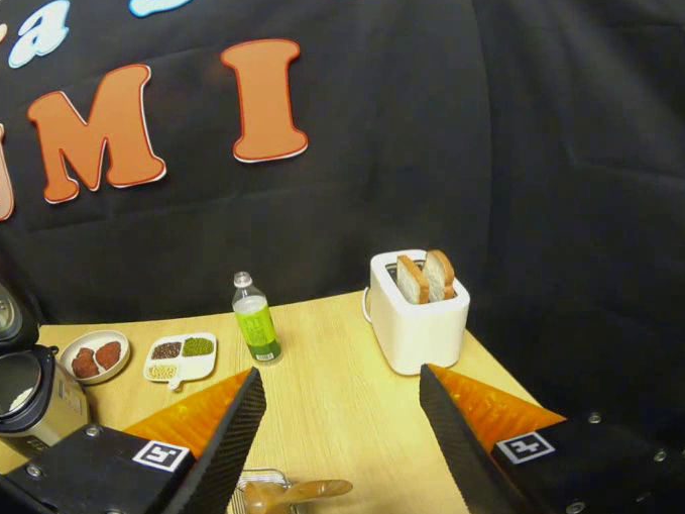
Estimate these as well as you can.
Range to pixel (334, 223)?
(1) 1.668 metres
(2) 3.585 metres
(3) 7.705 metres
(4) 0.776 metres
4
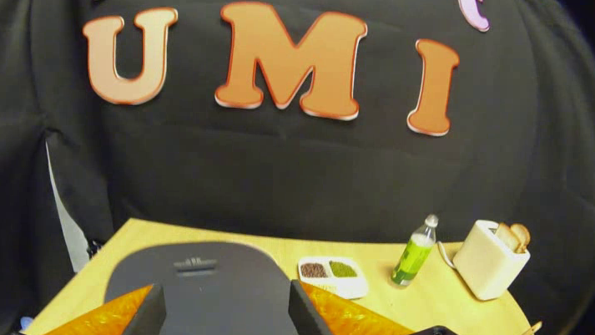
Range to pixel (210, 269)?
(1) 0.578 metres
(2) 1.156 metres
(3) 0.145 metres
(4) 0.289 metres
4
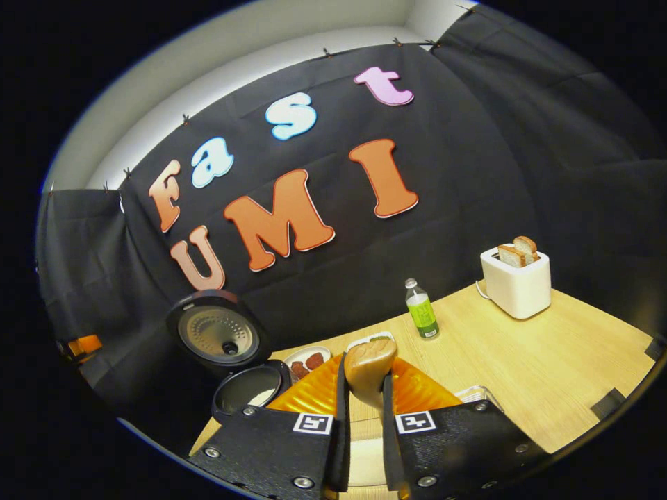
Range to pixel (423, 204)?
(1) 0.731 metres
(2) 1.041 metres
1
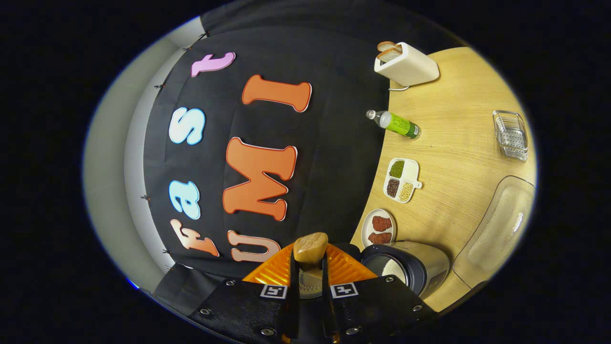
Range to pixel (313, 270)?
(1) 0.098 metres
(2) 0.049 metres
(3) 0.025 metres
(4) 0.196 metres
1
